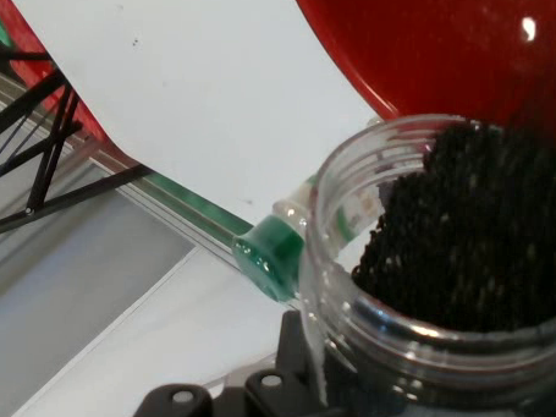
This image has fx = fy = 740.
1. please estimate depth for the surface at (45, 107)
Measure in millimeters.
Somewhere near 1317 mm.
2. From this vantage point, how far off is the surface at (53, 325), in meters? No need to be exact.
Looks like 1.04 m.
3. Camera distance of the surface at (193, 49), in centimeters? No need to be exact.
About 49 cm.
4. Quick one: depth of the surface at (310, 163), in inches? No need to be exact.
Roughly 19 in from the viewpoint.
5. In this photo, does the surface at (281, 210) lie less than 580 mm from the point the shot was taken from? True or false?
True
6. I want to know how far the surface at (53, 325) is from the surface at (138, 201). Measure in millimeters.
I'd say 218 mm.
